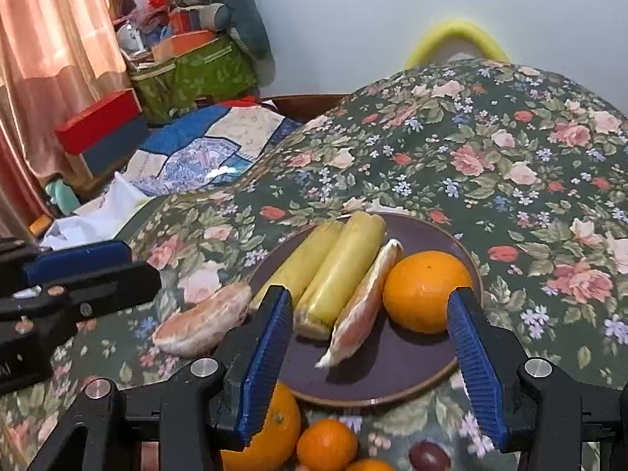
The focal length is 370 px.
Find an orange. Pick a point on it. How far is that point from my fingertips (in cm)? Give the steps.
Where the fingertips would meet: pixel (369, 309), depth ~ 12.9 cm
Orange: pixel (425, 291), depth ~ 24.0 cm
Forward = object depth - fingertip depth = 24.0 - 12.9 = 11.1 cm
Right of the fingertips ~ 3.8 cm
Down from the fingertips ~ 2.0 cm
Straight-line distance = sqrt(forward**2 + right**2 + down**2) = sqrt(11.1**2 + 3.8**2 + 2.0**2) = 11.9 cm
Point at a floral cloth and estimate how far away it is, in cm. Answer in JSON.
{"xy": [557, 192], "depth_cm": 38.3}
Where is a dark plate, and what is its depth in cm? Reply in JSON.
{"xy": [377, 373], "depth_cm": 23.7}
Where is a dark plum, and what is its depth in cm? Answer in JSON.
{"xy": [429, 458], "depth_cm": 17.6}
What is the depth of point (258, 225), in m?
0.39
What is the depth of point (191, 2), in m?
1.40
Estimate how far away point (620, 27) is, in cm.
100.4
